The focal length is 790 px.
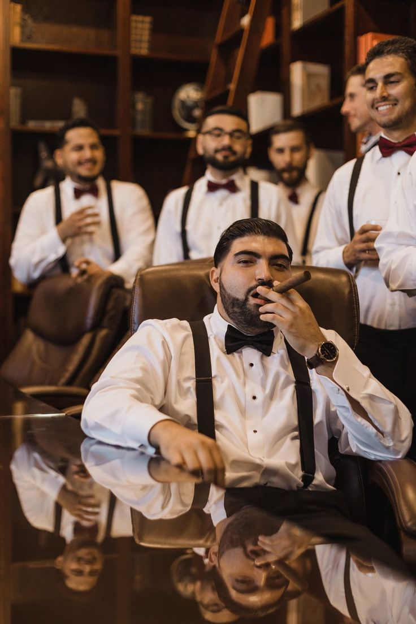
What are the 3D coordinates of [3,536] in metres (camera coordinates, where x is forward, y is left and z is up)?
(0.96, 0.25, -0.28)

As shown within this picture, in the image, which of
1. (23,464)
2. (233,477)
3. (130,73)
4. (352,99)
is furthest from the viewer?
(130,73)

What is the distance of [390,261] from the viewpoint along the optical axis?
2281 mm

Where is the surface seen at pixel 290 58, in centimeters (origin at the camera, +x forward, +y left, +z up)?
(416, -44, 134)

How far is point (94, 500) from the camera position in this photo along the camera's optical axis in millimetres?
1105

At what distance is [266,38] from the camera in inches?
177

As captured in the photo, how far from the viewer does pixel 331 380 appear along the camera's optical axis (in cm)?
183

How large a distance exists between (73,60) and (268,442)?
12.8 feet

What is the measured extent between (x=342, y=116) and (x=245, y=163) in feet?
2.46

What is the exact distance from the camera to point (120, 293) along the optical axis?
341 cm

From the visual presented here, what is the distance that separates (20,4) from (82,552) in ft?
15.7

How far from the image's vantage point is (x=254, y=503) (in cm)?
118

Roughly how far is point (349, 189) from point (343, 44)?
1708 mm

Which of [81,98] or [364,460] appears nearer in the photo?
[364,460]

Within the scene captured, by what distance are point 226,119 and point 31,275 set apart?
1.31m

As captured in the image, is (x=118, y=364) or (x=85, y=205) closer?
(x=118, y=364)

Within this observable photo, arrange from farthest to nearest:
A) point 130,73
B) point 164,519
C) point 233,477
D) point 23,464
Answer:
point 130,73
point 233,477
point 23,464
point 164,519

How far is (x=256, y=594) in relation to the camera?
0.80 m

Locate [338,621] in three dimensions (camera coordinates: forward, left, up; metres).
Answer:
(0.76, -0.13, -0.30)

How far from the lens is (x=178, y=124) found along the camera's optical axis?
550 cm

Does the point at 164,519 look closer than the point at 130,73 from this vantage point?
Yes

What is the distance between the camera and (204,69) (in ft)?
17.9

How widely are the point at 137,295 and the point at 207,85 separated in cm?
283
